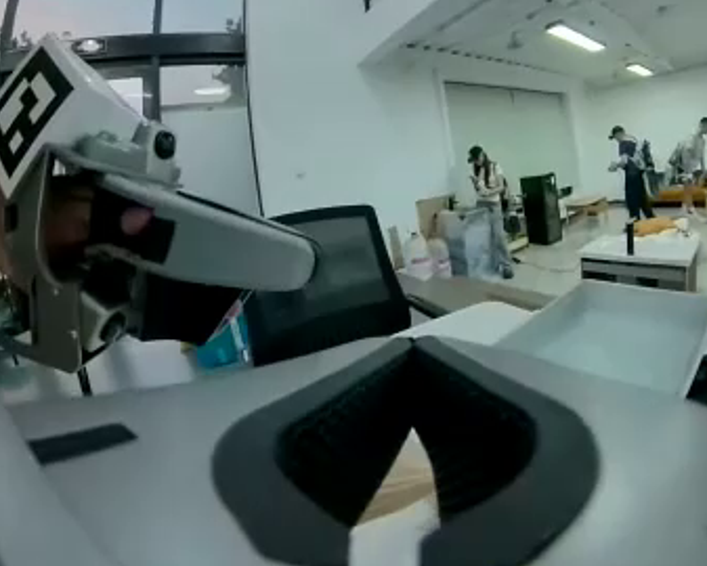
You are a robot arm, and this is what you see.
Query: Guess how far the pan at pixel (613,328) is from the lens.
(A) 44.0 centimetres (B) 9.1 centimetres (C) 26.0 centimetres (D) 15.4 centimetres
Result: C
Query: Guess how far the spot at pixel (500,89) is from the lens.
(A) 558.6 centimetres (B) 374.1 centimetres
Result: B
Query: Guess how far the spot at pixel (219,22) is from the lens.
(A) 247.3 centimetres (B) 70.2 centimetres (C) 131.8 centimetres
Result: A
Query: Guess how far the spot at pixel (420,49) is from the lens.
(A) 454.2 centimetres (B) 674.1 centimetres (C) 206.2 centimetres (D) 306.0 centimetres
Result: D
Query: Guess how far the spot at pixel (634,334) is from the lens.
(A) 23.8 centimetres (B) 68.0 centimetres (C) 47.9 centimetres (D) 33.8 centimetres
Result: A
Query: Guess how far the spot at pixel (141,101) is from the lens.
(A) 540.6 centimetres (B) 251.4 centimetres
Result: B
